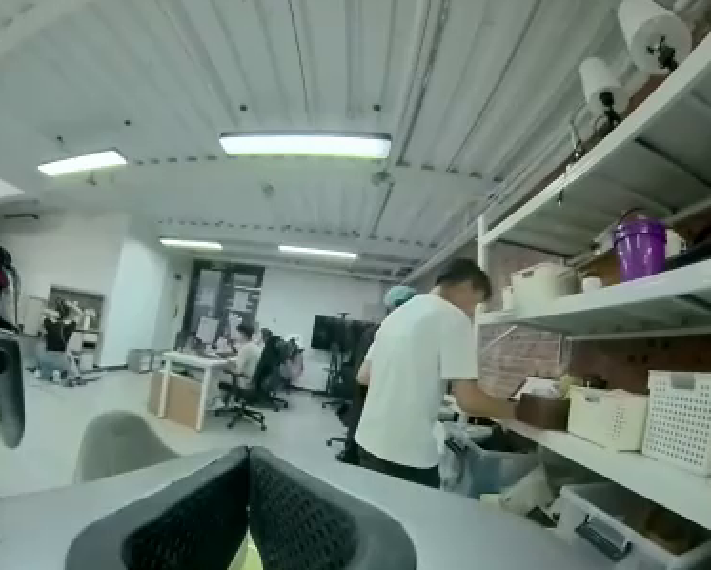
How far away does point (408, 460) sit from the point where this was shot? Reply in plain English. The camera sees point (408, 460) at a depth of 1.00 meters.
Please compute the straight-line distance between point (368, 441) and point (267, 134). Reply in plain English. distance from point (368, 441) to point (267, 134) is roughly 1.94 meters
Could you figure out which of point (267, 134) and point (143, 336) is farther away? Reply in plain English. Between point (267, 134) and point (143, 336), the object deeper in the scene is point (143, 336).
Need to know how much deeper point (138, 305) is than point (368, 441). Reply in plain English. The additional distance from the camera to point (138, 305), beyond point (368, 441), is 2.93 meters.
